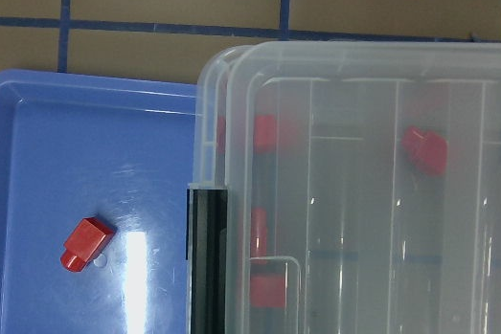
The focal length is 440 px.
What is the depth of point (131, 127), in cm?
47.9
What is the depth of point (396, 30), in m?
0.471
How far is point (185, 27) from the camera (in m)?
0.474
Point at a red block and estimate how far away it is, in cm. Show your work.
Location: (87, 242)
Edge pixels: (65, 268), (102, 222)
Apparent size = √((102 - 65)² + (268 - 222)²) = 59 px
Actual size ≈ 6.1 cm
Depth = focal length × actual size / apparent size = 440 × 6.1 / 59 = 45.5 cm
